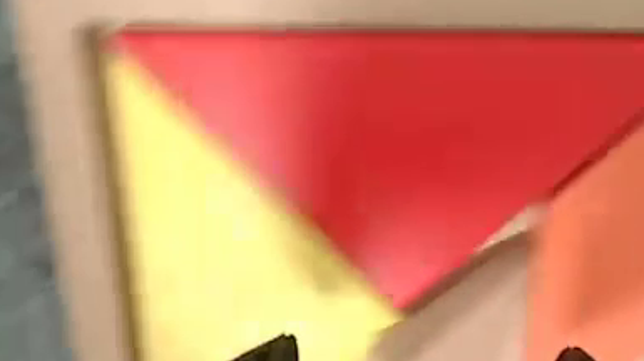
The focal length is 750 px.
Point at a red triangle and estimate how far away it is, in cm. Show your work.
Pixel: (408, 141)
Opposite edges: (414, 300), (415, 32)
Size in pixels = sqrt((415 - 414)**2 + (300 - 32)**2) = 268 px
Actual size ~ 4.7 cm
Distance = focal length * actual size / size in pixels = 750 * 4.7 / 268 = 13.2 cm
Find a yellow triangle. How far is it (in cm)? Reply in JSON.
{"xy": [230, 273], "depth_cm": 13.7}
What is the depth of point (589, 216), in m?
0.129
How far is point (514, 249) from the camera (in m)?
0.133
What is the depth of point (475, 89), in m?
0.122
